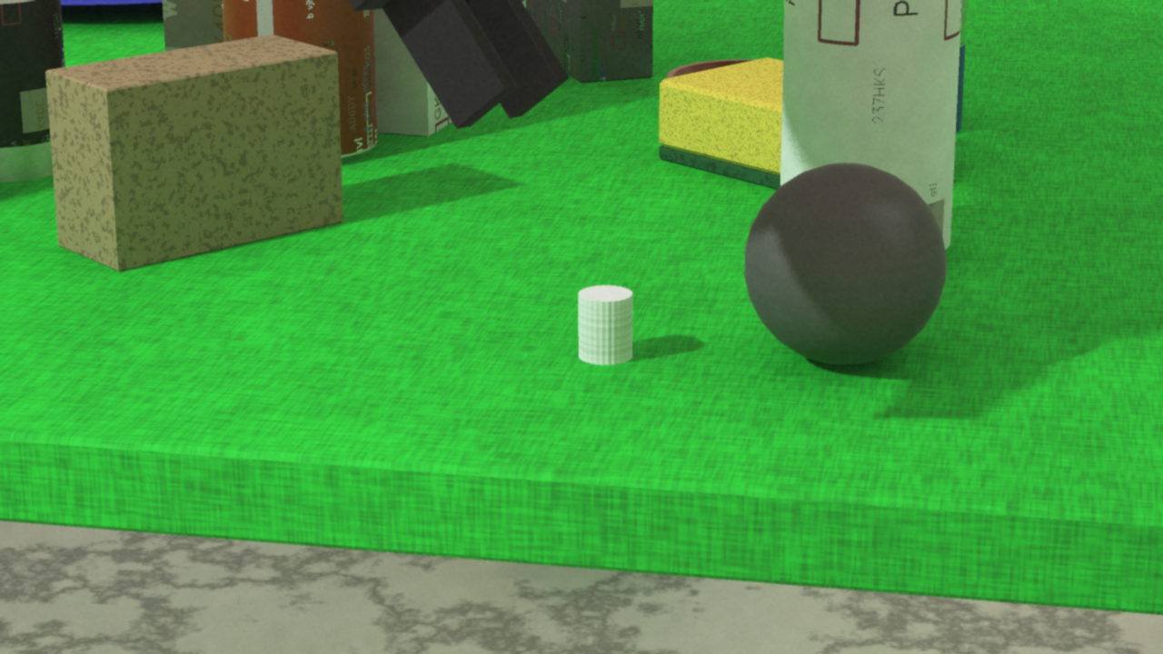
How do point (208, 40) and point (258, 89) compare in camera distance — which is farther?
point (208, 40)

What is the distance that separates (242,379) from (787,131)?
236 mm

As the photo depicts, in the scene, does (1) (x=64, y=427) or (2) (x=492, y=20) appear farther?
(1) (x=64, y=427)

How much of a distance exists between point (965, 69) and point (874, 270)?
50.0 cm

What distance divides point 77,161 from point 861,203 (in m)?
0.314

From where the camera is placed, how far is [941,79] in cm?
87.4

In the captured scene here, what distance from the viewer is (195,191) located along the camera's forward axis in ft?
2.992

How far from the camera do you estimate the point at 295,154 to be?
0.939 meters

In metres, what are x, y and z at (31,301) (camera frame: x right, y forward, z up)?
(-0.199, 0.865, 0.009)

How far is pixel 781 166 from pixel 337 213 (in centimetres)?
18.2

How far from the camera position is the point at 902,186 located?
0.777 metres

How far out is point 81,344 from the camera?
0.819 meters

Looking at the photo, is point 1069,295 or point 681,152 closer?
point 1069,295

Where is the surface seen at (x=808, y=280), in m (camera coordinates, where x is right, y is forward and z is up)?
(0.072, 0.762, 0.015)

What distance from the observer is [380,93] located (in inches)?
43.23

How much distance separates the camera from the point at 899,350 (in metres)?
0.811

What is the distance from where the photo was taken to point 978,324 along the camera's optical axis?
0.837 m
